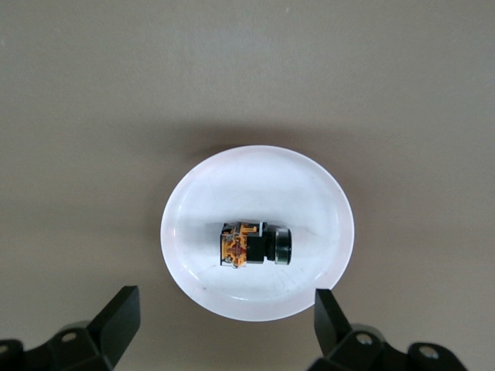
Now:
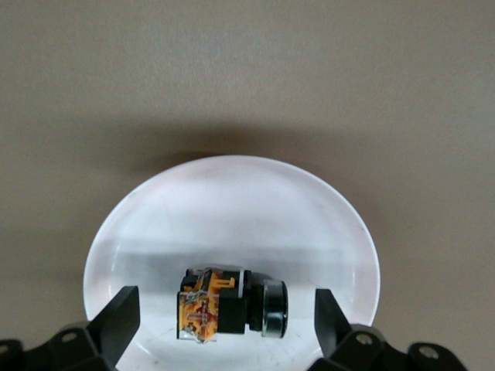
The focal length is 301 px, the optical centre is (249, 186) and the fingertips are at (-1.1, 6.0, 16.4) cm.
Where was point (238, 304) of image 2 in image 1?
[259, 241]
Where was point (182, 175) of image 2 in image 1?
[220, 160]
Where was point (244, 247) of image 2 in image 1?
[262, 206]
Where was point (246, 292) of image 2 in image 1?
[264, 233]
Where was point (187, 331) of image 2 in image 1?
[227, 261]
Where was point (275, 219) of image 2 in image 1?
[282, 187]
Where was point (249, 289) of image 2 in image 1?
[266, 231]
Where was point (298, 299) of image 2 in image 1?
[300, 243]
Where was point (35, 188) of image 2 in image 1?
[124, 172]
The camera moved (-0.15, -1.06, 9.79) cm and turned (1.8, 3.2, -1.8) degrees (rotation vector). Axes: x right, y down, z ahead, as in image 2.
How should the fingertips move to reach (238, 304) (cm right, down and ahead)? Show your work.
Match in image 1: (259, 241)
Lens distortion: small
With the camera's turn undone = (259, 241) rotated by (-1.8, -3.2, 1.8) degrees = (240, 251)
Shift in y = 251 − 304 = -53 px
Pixels from centre = 251 − 186 = 65 px
Depth = (focal length × move down − pixels from centre × move ahead) ÷ shift = (301 × (-1.06) − 65 × 9.79) ÷ (-53) = (-319.06 − 636.35) ÷ (-53) = -955.41 ÷ (-53) = 18.0 cm
Right of the camera = (x − centre x) × depth ÷ focal length = (238 − 249) × 18.0 ÷ 301 = -0.7 cm
Down from the camera = (y − centre y) × depth ÷ focal length = (304 − 186) × 18.0 ÷ 301 = 7.1 cm
From the fingertips = (right, down, depth) − fingertips = (-0.7, 7.1, 18.0) − (-1.1, 6.0, 16.4) = (0.4, 1.1, 1.6) cm
Between the fingers? maybe
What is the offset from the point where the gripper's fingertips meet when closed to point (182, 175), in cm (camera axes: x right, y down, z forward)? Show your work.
Match in image 1: (220, 160)
Lens distortion: small
With the camera's turn undone = (220, 160) rotated by (-1.8, -3.2, 1.8) degrees = (204, 168)
Shift in x = 204 − 182 = 22 px
Pixels from centre = 204 − 249 = -45 px
Depth = (focal length × move right − pixels from centre × move ahead) ÷ shift = (301 × (-0.15) − (-45) × 9.79) ÷ 22 = (-45.15 − (-440.55)) ÷ 22 = 395.4 ÷ 22 = 18.0 cm
Right of the camera = (x − centre x) × depth ÷ focal length = (182 − 249) × 18.0 ÷ 301 = -4.0 cm
Down from the camera = (y − centre y) × depth ÷ focal length = (175 − 186) × 18.0 ÷ 301 = -0.7 cm
From the fingertips = (right, down, depth) − fingertips = (-4.0, -0.7, 18.0) − (-1.1, 6.0, 16.4) = (-2.9, -6.7, 1.6) cm
Between the fingers? no
